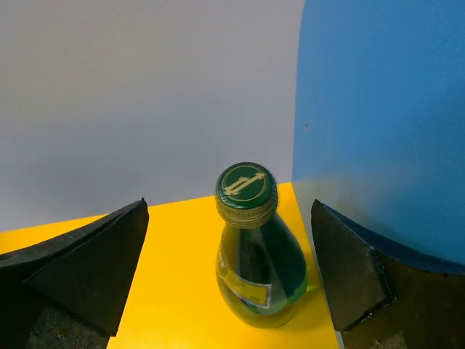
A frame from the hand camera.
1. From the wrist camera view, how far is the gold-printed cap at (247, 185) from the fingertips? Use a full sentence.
The separation between the fingertips and the gold-printed cap at (247, 185) measures 0.032 m.
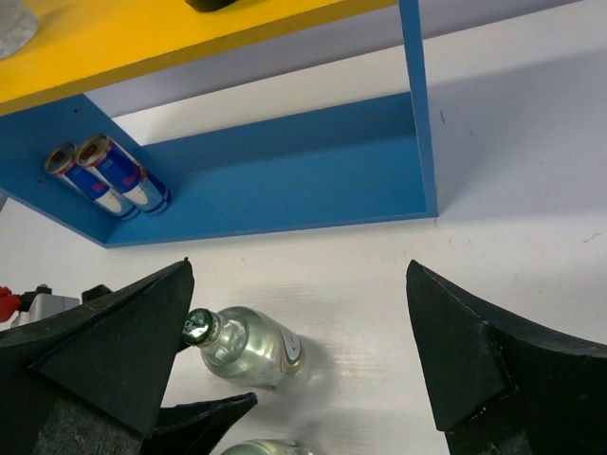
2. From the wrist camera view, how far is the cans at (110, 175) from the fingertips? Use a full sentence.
The separation between the fingertips and the cans at (110, 175) measures 0.434 m.
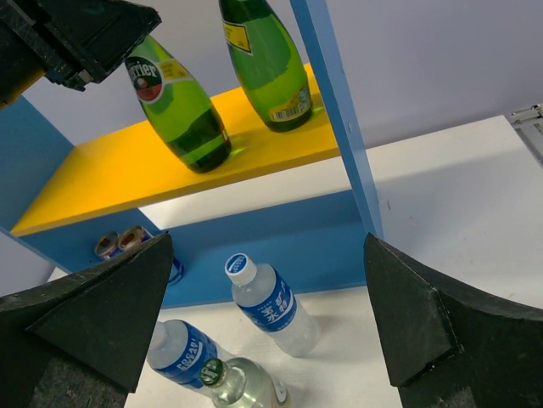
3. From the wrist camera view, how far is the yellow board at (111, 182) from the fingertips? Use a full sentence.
The separation between the fingertips and the yellow board at (111, 182) measures 0.383 m.
